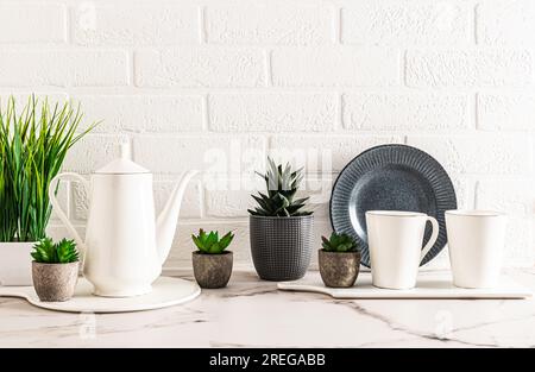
Question: the dark speckled plate, width
Answer: About 0.20 m

Question: gripper aperture needed for the black textured planter @ 281,246?
Answer: About 0.10 m

Question: Grasp planning: width of the white cup @ 397,246?
Answer: About 0.11 m

Question: In the real world, how wide is the white ceramic teapot?
Answer: About 0.21 m

Question: wondering how long the white painted brick @ 201,153 is
Answer: About 0.21 m

